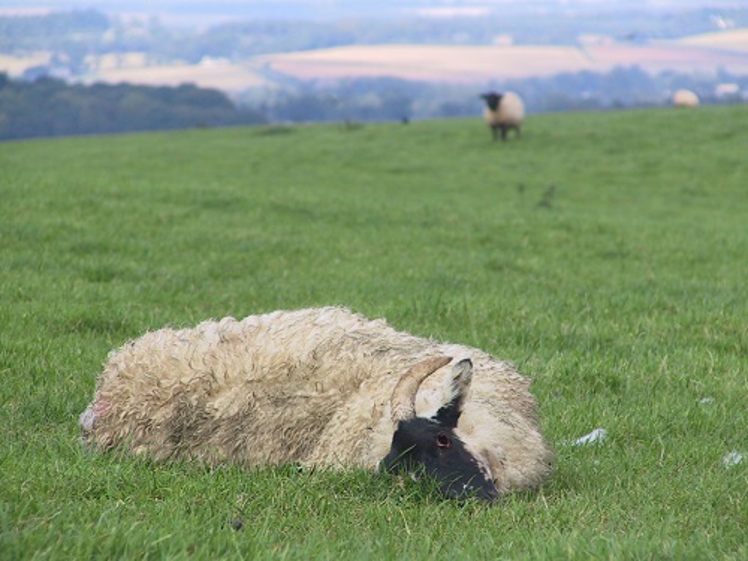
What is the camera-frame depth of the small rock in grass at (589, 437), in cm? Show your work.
Edges: (573, 445), (605, 429)
Real span parallel to the image plane ≈ 22.9 cm
Span in the image = √((605 − 573)² + (445 − 429)²) = 36 px
Focal length ≈ 2020 px
Depth = focal length × real span ÷ span in the image = 2020 × 22.9 ÷ 36 = 1284.9 cm
